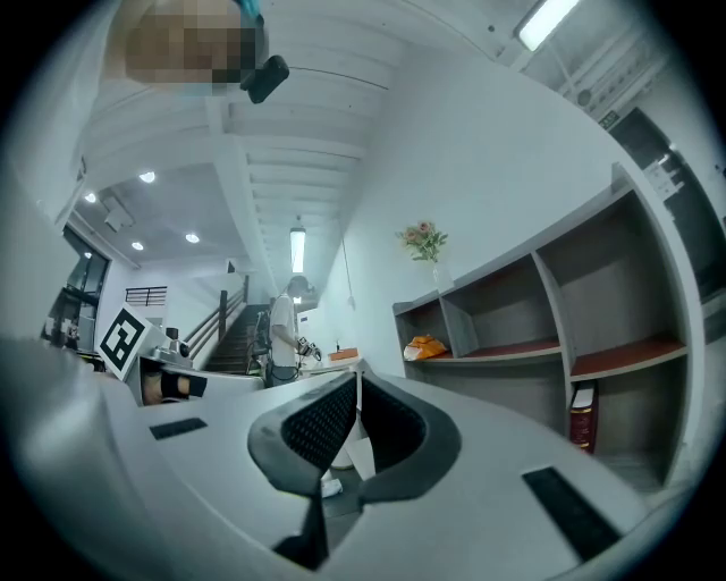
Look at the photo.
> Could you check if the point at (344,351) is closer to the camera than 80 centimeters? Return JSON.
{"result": false}
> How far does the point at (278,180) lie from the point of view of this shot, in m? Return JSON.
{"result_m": 1.672}
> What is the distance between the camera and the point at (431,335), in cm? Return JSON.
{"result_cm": 75.4}
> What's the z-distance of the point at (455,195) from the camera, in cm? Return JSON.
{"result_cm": 59.7}
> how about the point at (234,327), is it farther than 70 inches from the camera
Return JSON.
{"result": true}
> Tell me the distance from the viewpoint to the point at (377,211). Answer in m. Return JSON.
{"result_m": 1.244}
